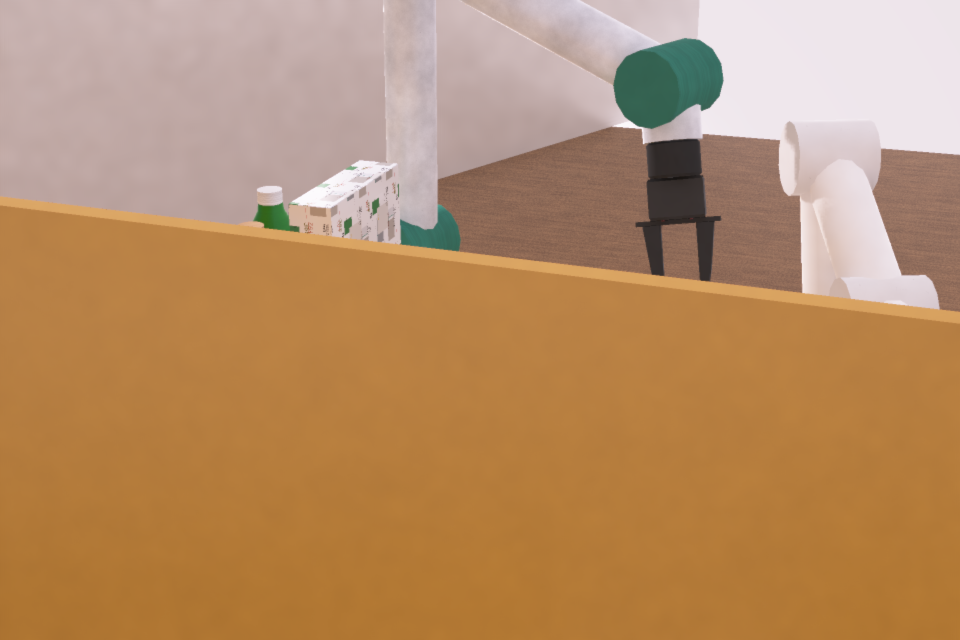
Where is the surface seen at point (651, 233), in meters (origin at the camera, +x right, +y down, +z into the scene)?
(0.207, -0.104, 1.559)

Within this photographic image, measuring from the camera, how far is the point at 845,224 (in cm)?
142.7

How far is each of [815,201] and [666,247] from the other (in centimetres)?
304.8

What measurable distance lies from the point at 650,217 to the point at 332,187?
380 millimetres

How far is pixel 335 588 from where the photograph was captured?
41.22 inches

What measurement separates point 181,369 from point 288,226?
0.56 m

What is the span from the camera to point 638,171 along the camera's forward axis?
5392mm

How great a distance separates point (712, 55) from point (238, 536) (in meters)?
0.84

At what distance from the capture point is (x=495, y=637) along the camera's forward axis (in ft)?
3.30

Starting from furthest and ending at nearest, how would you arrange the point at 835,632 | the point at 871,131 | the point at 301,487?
the point at 871,131, the point at 301,487, the point at 835,632

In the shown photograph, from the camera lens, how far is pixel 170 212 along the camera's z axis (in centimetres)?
437.6

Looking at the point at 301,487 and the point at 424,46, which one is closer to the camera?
the point at 301,487

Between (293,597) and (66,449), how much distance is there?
0.23 metres

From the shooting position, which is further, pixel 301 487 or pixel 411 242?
pixel 411 242

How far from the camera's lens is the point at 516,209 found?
4.92m

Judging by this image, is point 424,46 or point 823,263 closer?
point 823,263

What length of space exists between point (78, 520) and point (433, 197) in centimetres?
79.6

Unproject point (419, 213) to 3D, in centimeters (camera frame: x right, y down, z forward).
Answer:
(-8.3, -14.7, 178.0)

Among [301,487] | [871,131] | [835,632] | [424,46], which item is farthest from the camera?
[424,46]

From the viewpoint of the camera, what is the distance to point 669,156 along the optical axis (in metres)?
1.52

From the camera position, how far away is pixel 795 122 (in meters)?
1.49

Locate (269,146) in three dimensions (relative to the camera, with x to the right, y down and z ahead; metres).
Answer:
(-0.752, -0.620, 4.619)

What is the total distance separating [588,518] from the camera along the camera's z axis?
0.93 m
